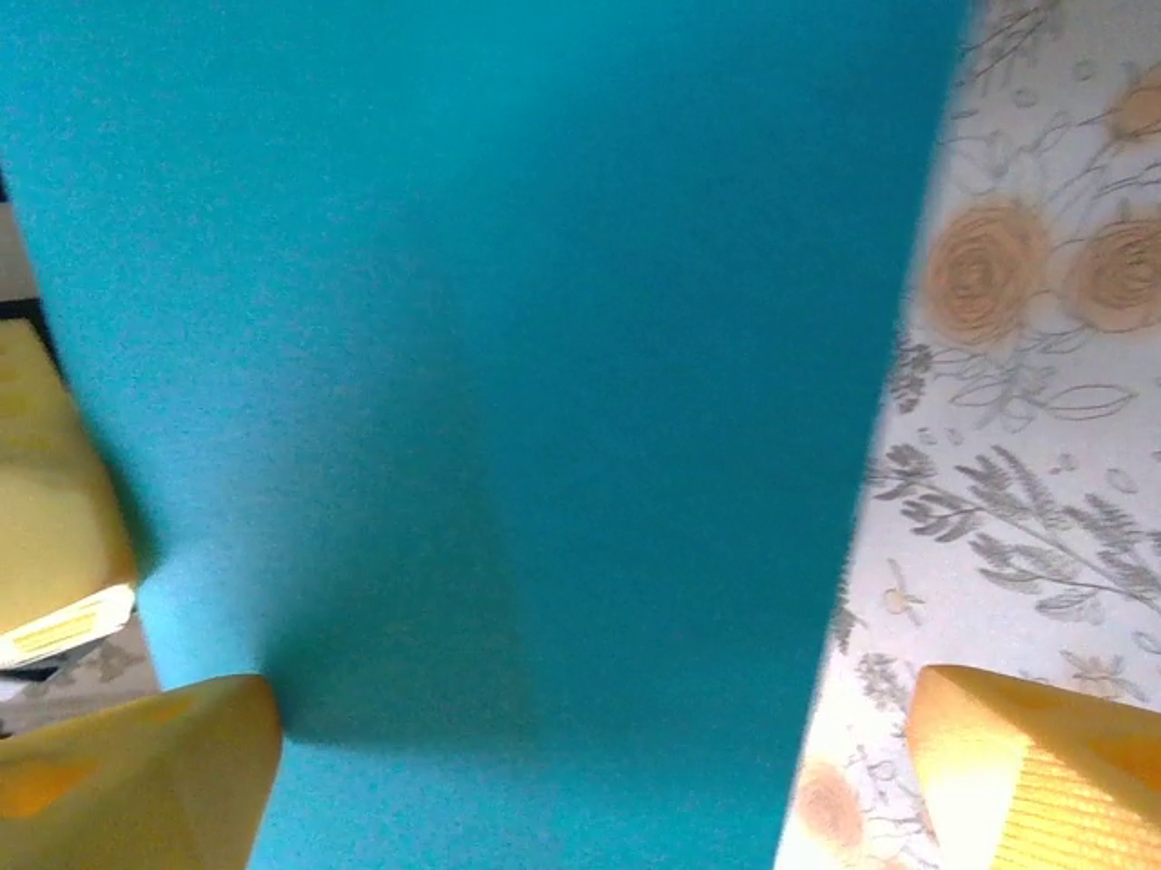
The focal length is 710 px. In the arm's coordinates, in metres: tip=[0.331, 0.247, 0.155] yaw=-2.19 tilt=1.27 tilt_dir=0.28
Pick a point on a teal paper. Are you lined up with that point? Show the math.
Teal paper: at (474, 318)
Where the gripper would land, going straight down: (594, 704)
Error right in the picture: about 0.028 m, after correcting for the viewing angle (in raw pixels, the point is left of the landing spot)
Error up in the picture: about 0.041 m
Picture right, in the arm's axes = (cos(yaw), sin(yaw)) = (cos(-2.19), sin(-2.19)) = (-0.580, -0.814)
Picture up, in the arm's axes = (-sin(yaw), cos(yaw)) = (0.814, -0.580)
Move = error right * picture right + error up * picture up = 0.028 * (-0.580, -0.814) + 0.041 * (0.814, -0.580) = (0.017, -0.047) m
Target = tip + move = (0.331, 0.247) + (0.017, -0.047) = (0.348, 0.200) m
Length of the move = sqrt(0.017^2 + (-0.047)^2) = 0.050 m
Lined up (within 0.02 m)? 0.050 >= 0.02, so no
